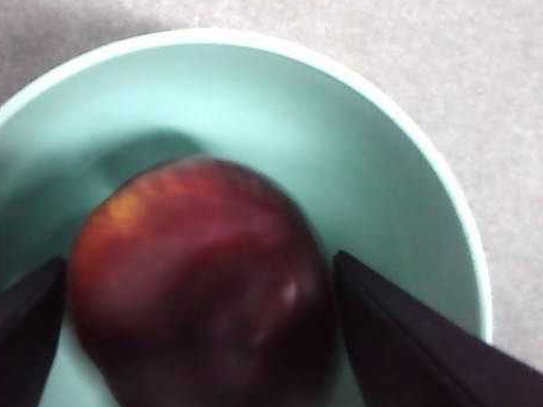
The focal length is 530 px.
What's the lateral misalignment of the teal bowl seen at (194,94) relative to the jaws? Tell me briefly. Around 0.3cm left.
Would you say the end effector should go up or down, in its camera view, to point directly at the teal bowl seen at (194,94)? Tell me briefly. Should be up.
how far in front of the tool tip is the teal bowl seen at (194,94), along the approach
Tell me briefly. 2.8cm along the approach axis.
